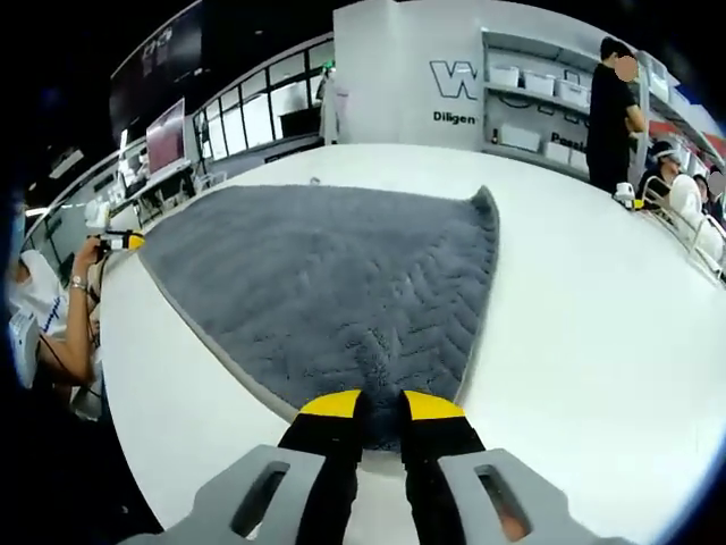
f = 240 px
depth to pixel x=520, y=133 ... 157 cm.
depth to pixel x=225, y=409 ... 11 cm.
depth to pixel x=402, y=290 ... 18 cm.
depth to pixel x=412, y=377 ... 12 cm.
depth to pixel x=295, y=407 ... 12 cm.
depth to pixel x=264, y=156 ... 196 cm.
